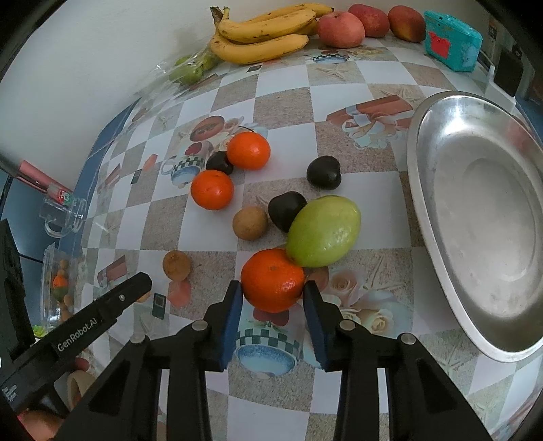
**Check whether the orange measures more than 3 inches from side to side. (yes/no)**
No.

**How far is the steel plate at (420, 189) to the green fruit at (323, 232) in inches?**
2.6 inches.

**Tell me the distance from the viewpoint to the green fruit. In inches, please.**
4.2 inches.

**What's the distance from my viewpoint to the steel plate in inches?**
3.9 inches.

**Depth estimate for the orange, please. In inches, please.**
4.4 inches.

